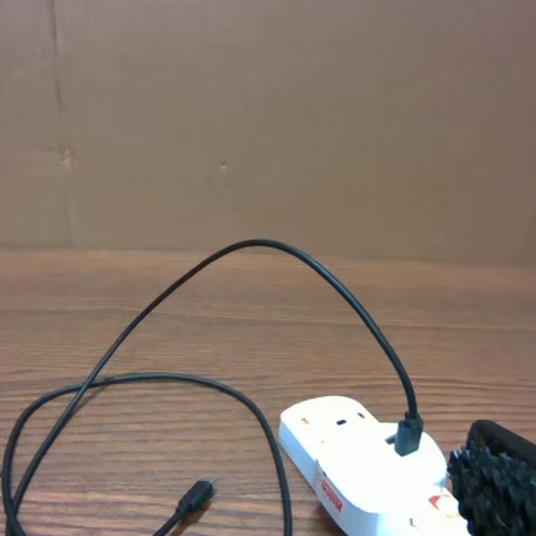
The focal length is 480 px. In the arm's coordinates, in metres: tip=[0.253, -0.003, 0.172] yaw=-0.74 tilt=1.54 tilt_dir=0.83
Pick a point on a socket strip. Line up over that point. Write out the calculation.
Socket strip: pixel (369, 469)
Where the gripper would land: below the picture
Offset right in the picture ≈ 0.079 m
Offset up in the picture ≈ 0.111 m
Picture right, in the arm's axes = (cos(yaw), sin(yaw)) = (cos(-0.74), sin(-0.74)) = (0.738, -0.674)
Picture up, in the arm's axes = (-sin(yaw), cos(yaw)) = (0.674, 0.738)
Move = offset right × picture right + offset up × picture up = 0.079 × (0.738, -0.674) + 0.111 × (0.674, 0.738) = (0.133, 0.029) m
New position = tip + move = (0.253, -0.003) + (0.133, 0.029) = (0.386, 0.026) m
Distance to move = √(0.133² + 0.029²) = 0.136 m
Lined up already (within 0.02 m)? 0.136 ≥ 0.02, so no
